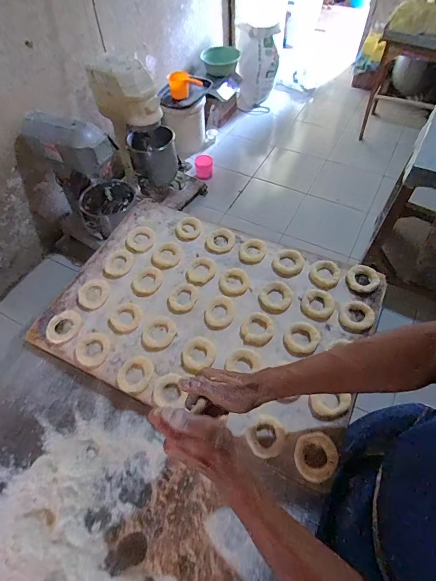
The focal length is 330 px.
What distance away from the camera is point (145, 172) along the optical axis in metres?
1.92

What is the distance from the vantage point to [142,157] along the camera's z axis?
185.9cm

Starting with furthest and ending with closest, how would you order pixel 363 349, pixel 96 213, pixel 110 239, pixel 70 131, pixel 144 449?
1. pixel 96 213
2. pixel 70 131
3. pixel 110 239
4. pixel 144 449
5. pixel 363 349

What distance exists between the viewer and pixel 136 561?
463 millimetres

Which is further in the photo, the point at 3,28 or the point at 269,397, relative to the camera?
the point at 3,28

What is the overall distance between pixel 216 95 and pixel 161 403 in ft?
8.36

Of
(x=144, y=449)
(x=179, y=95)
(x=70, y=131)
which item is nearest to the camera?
(x=144, y=449)

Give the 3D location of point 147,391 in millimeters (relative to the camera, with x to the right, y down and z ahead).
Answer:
(-121, 174, 573)

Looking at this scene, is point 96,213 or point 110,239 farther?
point 96,213

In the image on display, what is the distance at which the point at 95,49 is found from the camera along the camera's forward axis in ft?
5.84

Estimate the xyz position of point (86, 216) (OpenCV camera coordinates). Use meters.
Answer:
(-0.668, -0.378, 1.687)

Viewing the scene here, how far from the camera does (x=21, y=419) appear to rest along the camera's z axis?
1.876 ft

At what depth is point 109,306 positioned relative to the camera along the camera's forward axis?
2.181ft

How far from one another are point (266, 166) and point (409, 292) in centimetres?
141.0

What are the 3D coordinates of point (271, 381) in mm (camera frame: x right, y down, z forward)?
(73, 123, 448)

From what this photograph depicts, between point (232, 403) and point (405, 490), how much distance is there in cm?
23.7

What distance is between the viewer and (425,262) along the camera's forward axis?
177.9 centimetres

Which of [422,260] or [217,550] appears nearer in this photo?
[217,550]

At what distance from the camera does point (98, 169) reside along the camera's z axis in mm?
1566

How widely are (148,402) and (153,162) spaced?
165.9 cm

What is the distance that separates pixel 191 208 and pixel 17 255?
3.398 ft

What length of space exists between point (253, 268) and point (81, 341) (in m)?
0.37

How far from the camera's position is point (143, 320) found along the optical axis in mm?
638
